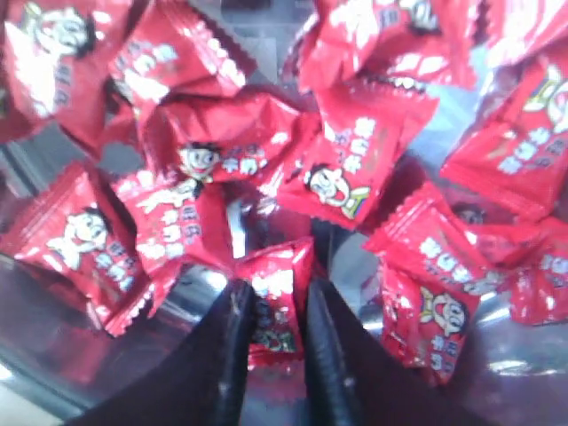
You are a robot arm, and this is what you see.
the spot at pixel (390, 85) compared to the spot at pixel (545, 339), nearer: The spot at pixel (390, 85)
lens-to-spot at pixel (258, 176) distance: 105 millimetres
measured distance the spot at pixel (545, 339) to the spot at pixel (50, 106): 151 millimetres
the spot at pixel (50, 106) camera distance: 101 millimetres
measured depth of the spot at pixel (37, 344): 116 millimetres
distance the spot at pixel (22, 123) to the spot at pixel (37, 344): 57 millimetres
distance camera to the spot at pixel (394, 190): 116 millimetres
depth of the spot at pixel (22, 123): 110 millimetres
